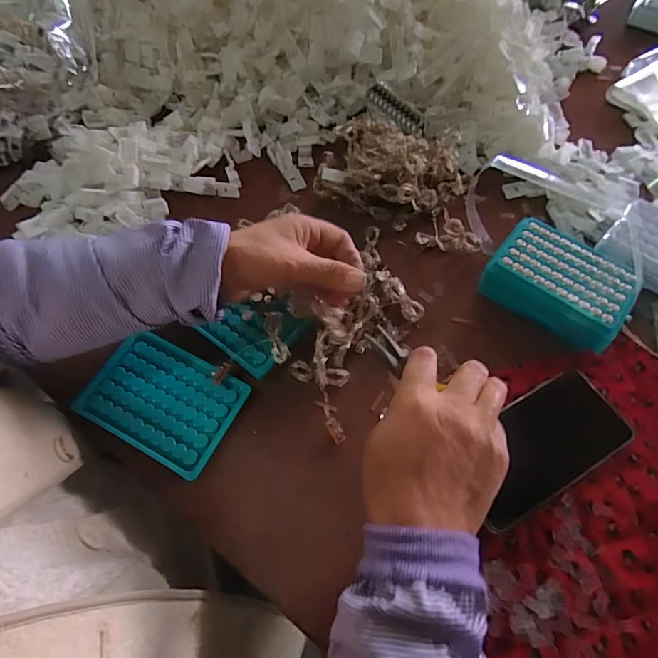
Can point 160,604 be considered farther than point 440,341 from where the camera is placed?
No

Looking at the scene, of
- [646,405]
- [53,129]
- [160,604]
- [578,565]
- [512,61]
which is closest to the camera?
[160,604]

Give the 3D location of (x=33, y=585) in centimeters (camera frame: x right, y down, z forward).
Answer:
(-16.4, 14.2, 21.6)

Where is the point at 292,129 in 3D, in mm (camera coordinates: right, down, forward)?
(-51, -267, 552)

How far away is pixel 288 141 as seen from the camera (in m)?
0.563

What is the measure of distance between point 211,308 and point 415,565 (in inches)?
8.27

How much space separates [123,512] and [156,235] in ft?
0.769

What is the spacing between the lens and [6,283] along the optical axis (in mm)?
281

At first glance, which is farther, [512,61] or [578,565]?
[512,61]

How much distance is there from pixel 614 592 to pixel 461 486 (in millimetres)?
189

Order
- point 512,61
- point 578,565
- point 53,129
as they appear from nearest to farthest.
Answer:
point 578,565
point 53,129
point 512,61

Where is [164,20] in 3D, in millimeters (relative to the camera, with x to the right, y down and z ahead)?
(-228, -424, 552)

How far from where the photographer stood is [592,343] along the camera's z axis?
1.390 ft

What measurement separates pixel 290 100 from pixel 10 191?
0.363 meters

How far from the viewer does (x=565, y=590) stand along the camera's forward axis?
32.8 cm

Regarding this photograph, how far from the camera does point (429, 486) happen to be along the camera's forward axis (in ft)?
0.824

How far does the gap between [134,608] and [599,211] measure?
608mm

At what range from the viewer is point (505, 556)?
13.17 inches

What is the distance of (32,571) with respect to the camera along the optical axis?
0.224m

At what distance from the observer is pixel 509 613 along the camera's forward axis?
317 millimetres

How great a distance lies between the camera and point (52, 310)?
0.283 m

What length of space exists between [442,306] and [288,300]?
16.9cm

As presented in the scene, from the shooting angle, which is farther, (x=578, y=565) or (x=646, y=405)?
(x=646, y=405)
